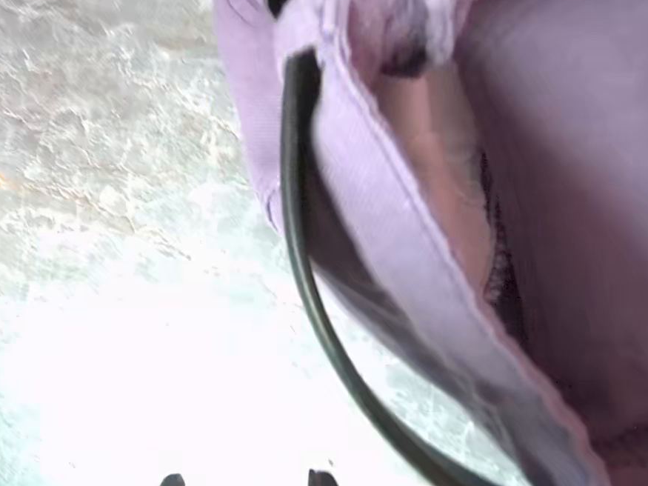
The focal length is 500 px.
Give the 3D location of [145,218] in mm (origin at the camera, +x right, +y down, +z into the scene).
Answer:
(-85, -11, 224)

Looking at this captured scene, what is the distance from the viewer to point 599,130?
0.544 ft

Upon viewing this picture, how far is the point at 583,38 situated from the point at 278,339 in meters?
0.145

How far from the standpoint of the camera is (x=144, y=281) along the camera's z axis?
8.74 inches

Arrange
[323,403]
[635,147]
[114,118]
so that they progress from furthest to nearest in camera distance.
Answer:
[114,118] → [323,403] → [635,147]

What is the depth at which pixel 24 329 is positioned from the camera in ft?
0.755

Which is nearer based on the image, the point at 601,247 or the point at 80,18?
the point at 601,247

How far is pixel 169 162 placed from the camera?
0.224m

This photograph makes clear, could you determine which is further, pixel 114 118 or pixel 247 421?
pixel 114 118

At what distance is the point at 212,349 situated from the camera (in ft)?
0.704

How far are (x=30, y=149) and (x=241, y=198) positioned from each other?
0.120m

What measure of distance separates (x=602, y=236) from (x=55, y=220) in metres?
0.227

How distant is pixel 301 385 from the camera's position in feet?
0.682

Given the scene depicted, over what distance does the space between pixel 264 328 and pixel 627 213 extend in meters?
0.131

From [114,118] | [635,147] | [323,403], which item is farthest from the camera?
[114,118]

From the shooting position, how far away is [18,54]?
243 mm

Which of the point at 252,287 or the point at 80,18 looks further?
the point at 80,18

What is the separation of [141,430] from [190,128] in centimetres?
13.0

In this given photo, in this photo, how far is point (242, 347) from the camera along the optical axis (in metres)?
0.213

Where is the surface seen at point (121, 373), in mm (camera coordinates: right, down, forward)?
(-95, 56, 220)

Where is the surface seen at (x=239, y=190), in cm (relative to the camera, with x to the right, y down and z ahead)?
(-3.9, -2.2, 21.8)

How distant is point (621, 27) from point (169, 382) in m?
0.205

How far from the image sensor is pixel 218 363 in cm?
21.4
